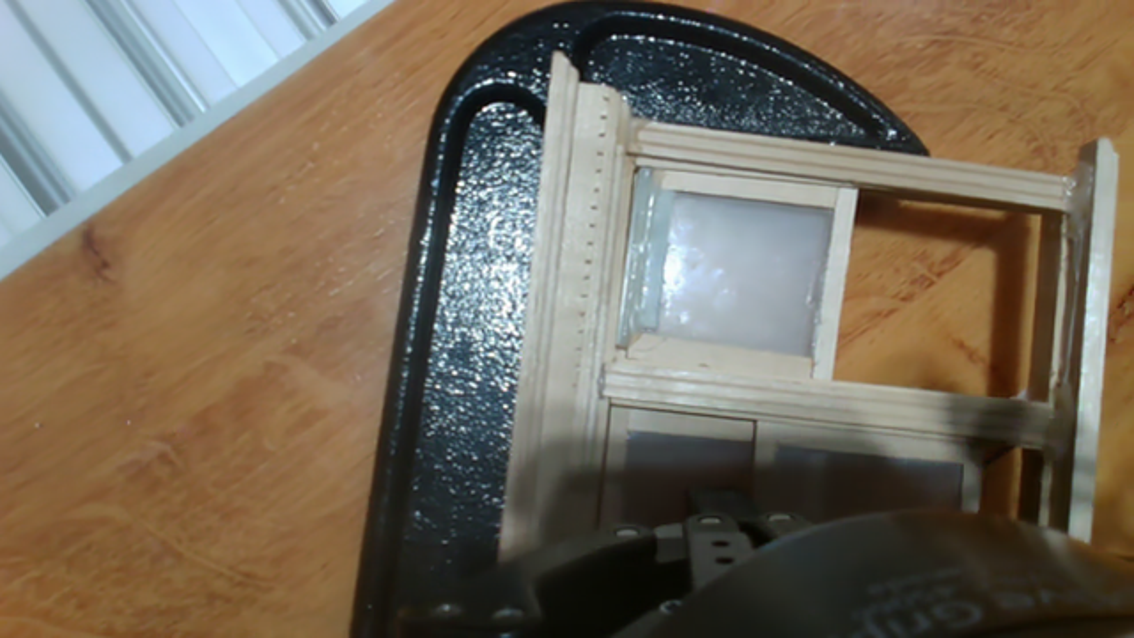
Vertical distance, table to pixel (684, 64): 16 millimeters
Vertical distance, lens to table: 236 millimeters
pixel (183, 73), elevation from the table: 0 millimeters
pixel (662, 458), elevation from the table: 21 millimeters
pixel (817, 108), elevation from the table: 18 millimeters
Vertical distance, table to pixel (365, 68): 0 millimeters
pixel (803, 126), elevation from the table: 18 millimeters
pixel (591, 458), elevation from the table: 25 millimeters
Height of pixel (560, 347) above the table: 33 millimeters
